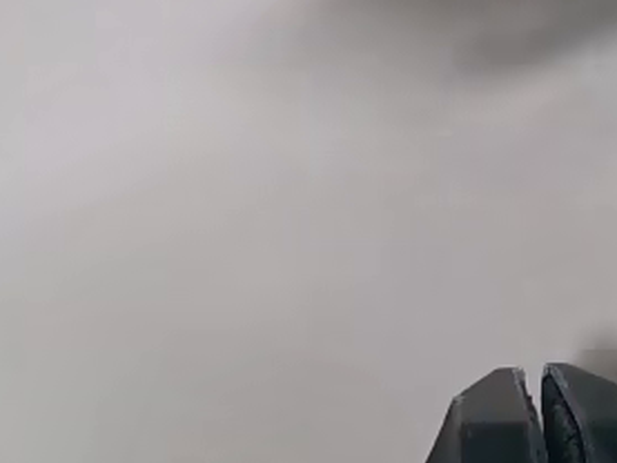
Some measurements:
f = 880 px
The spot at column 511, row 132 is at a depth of 26.7 centimetres.
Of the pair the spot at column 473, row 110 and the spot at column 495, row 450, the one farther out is the spot at column 473, row 110.
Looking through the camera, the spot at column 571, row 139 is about 26.3 centimetres away.
